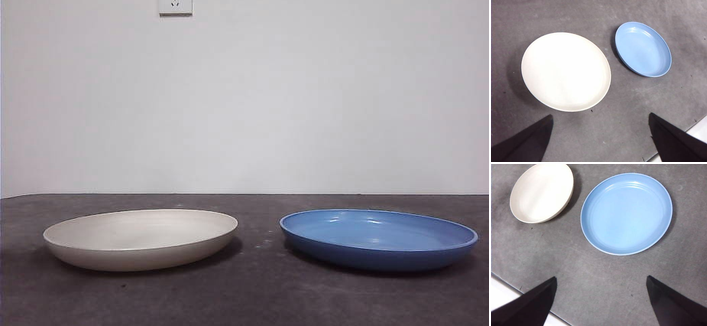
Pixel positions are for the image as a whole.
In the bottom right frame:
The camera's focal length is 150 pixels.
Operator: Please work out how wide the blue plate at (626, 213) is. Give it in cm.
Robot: 19.9 cm.
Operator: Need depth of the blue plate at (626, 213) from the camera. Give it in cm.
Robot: 35.8 cm.
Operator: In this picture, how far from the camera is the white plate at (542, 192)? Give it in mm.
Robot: 444 mm.
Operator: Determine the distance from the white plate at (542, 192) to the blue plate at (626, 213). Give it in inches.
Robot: 10.2 in.
